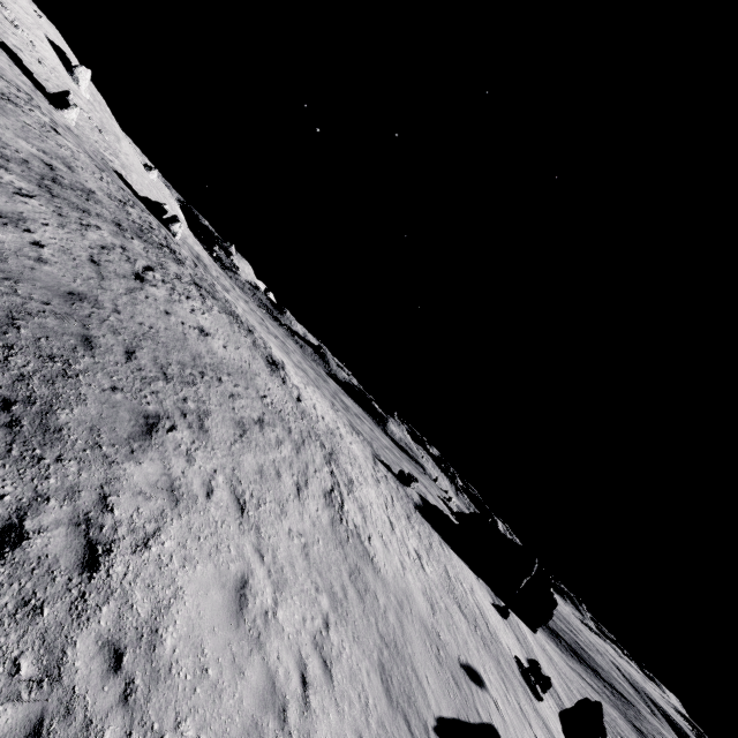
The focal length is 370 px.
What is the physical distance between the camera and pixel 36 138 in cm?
1638

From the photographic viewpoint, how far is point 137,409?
8305mm

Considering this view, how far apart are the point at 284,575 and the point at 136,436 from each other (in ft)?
15.8

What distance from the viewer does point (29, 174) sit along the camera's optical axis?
12148 millimetres

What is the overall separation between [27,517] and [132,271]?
11300mm

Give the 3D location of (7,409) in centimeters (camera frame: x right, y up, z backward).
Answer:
(-564, -64, -576)

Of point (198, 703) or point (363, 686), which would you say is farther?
point (363, 686)

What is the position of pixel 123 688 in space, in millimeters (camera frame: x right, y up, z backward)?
(-3048, -3980, -4590)

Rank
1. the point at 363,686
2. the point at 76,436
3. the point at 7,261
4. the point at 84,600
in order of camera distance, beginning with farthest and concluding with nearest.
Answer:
the point at 363,686
the point at 7,261
the point at 76,436
the point at 84,600

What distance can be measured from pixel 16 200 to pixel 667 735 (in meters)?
128

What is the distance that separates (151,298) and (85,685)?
1206cm

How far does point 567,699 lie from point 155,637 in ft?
176

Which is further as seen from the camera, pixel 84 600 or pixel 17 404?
pixel 17 404

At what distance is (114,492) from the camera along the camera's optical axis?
20.7 feet

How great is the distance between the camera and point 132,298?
1209 cm

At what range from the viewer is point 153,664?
507cm

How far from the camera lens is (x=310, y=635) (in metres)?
8.48

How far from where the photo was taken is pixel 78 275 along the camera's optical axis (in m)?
10.3

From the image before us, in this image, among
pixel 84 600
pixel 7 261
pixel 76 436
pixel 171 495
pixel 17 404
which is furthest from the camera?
pixel 7 261

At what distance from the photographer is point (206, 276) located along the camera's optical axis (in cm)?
3127

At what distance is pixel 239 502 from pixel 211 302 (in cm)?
1538

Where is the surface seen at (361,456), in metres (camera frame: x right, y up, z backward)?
(-0.60, -6.98, -29.59)

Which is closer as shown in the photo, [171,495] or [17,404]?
[17,404]
